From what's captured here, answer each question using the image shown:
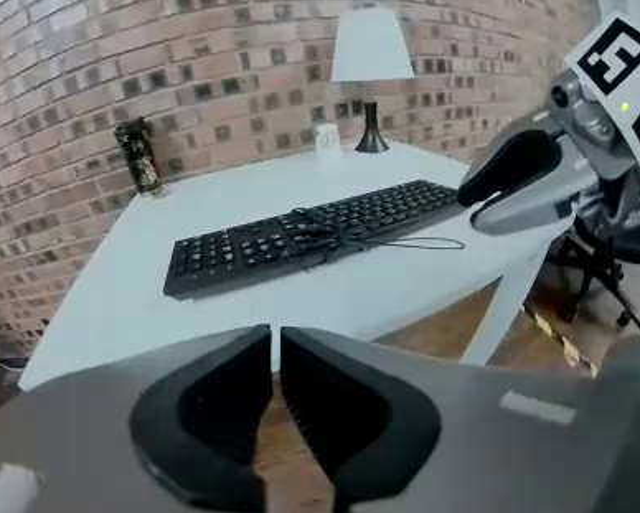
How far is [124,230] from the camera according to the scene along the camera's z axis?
40.7 centimetres

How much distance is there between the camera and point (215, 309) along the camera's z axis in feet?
0.85

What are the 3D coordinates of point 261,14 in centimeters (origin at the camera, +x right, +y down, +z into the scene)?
(-12.7, -62.4, 44.6)

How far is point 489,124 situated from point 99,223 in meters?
1.59

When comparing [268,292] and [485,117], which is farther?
[485,117]

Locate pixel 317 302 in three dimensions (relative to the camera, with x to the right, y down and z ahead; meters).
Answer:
(-0.002, 0.048, 0.263)

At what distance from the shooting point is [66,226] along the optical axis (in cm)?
54.6

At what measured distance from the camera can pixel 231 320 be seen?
0.807 ft

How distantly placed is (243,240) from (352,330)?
170 millimetres

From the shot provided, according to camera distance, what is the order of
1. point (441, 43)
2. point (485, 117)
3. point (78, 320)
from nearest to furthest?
point (78, 320) → point (441, 43) → point (485, 117)

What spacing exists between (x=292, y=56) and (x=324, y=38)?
0.11 meters

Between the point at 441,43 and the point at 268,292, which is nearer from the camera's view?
the point at 268,292

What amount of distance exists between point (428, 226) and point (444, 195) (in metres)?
0.06

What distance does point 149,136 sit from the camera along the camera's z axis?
1.698ft

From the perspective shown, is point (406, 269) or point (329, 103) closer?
point (406, 269)

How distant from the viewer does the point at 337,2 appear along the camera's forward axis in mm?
491

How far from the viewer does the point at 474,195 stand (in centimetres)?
20.6

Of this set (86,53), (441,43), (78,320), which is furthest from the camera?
(441,43)

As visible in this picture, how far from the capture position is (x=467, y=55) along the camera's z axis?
0.73 metres

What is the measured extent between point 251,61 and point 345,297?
63.6cm

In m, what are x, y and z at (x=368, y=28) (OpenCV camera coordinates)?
(0.136, -0.505, 0.428)

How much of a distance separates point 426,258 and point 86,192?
85.7cm

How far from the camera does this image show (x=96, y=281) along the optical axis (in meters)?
0.29
